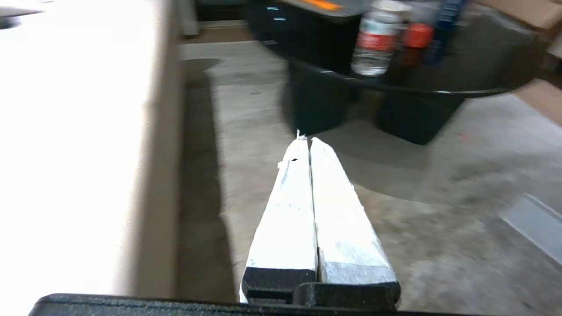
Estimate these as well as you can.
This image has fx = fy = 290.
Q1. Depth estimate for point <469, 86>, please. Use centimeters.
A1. 63.2 cm

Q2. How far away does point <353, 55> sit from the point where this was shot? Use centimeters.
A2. 71.2 cm

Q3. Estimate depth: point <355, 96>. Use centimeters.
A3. 132.5 cm

